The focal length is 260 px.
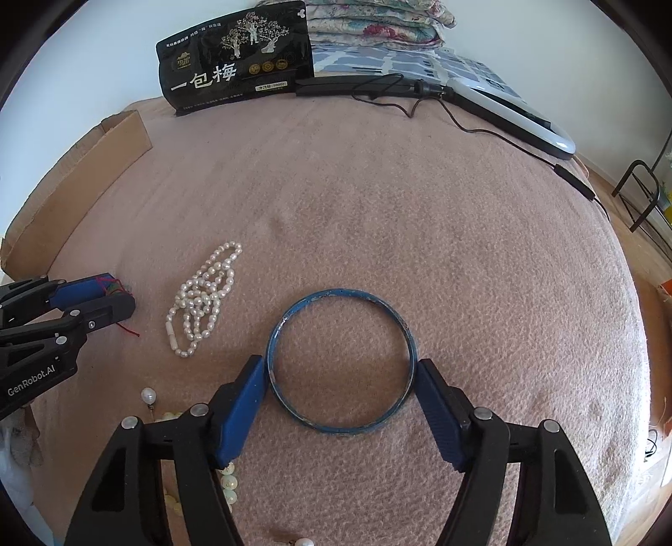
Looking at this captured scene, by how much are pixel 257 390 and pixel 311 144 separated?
0.205 meters

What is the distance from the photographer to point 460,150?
20.9 centimetres

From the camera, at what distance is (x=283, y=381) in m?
0.113

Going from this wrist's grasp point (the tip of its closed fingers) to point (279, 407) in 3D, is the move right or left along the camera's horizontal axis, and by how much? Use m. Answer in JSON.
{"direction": "left", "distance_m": 0.028}

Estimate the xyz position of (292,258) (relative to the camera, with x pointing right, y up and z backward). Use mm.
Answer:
(-25, 19, -145)

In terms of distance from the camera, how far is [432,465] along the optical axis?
0.306 feet

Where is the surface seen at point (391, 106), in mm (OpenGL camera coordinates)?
(67, 231, -258)

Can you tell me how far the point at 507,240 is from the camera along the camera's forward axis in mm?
153

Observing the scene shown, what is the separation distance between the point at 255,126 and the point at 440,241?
9.14 inches

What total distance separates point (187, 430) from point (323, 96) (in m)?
0.371

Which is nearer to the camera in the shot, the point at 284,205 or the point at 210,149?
the point at 284,205

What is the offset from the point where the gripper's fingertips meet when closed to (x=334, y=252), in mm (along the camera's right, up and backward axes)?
(-3, 59, -17)

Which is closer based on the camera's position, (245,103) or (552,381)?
(552,381)

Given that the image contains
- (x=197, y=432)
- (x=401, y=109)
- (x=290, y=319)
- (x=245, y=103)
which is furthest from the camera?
(x=245, y=103)

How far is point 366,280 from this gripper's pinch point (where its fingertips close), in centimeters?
4.5

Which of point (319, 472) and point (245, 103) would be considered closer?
point (319, 472)

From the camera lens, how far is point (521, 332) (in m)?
0.122

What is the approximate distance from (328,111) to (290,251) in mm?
209

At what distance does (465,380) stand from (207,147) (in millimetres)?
300

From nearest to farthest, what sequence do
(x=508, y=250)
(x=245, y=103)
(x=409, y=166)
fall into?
(x=508, y=250), (x=409, y=166), (x=245, y=103)

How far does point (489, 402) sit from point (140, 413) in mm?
186

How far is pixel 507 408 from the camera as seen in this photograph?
10.3 cm

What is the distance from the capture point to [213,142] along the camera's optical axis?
22.2cm

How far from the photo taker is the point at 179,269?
0.469 feet

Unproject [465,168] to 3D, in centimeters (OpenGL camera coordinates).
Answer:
(11.6, 11.2, -19.4)

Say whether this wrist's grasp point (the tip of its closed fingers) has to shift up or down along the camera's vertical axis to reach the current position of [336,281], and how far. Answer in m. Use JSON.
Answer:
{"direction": "up", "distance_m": 0.042}

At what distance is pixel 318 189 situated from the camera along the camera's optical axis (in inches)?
6.83
